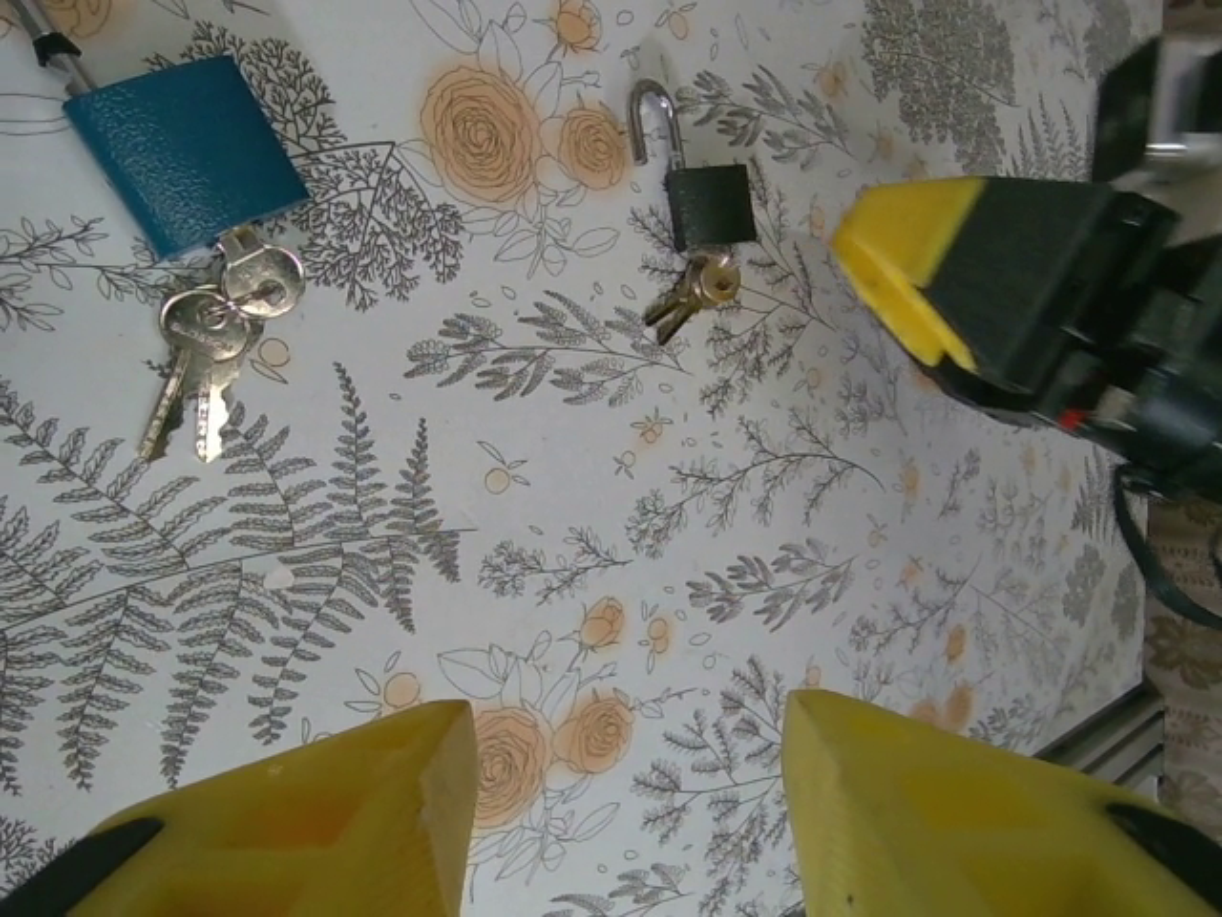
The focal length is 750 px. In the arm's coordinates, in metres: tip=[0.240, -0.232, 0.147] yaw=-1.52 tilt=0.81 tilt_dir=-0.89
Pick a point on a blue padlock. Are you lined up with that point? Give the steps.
Blue padlock: pixel (186, 149)
Spot straight below the gripper: (304, 590)
Offset right in the image ≈ -0.029 m
Offset up in the image ≈ 0.104 m
Image right, in the arm's axes = (cos(yaw), sin(yaw)) = (cos(-1.52), sin(-1.52)) = (0.051, -0.999)
Image up, in the arm's axes = (-sin(yaw), cos(yaw)) = (0.999, 0.051)
Move = offset right · image right + offset up · image up = -0.029 · (0.051, -0.999) + 0.104 · (0.999, 0.051) = (0.102, 0.034) m
Goal = tip + move = (0.240, -0.232) + (0.102, 0.034) = (0.342, -0.198) m
Distance to move = √(0.102² + 0.034²) = 0.108 m
Lined up (within 0.02 m)? 0.108 ≥ 0.02, so no
